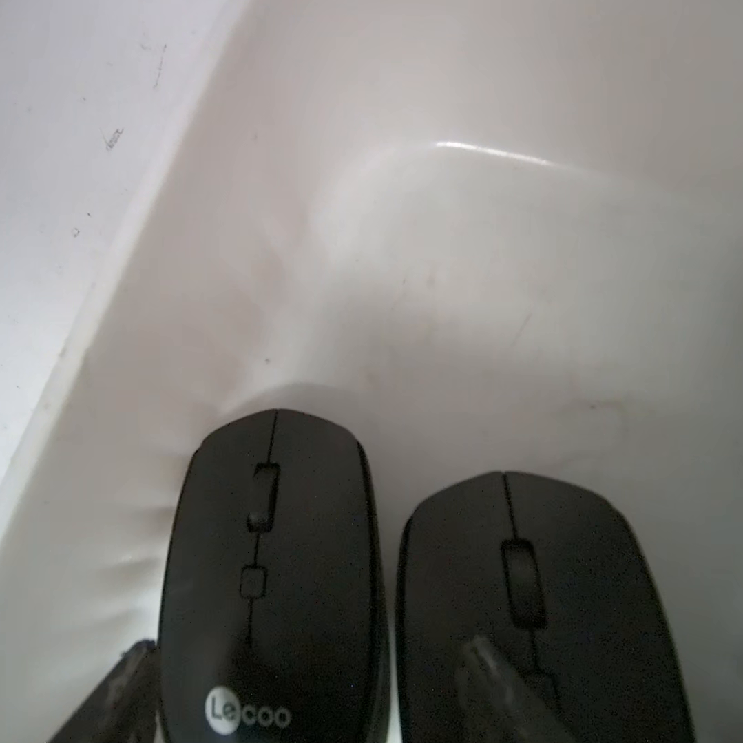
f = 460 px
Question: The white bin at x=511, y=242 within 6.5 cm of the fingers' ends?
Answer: no

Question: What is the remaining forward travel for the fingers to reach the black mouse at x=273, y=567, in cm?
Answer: about 2.2 cm

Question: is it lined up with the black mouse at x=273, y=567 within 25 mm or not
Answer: yes

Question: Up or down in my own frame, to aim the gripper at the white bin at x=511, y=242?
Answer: up

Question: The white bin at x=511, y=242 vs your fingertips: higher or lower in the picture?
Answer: higher

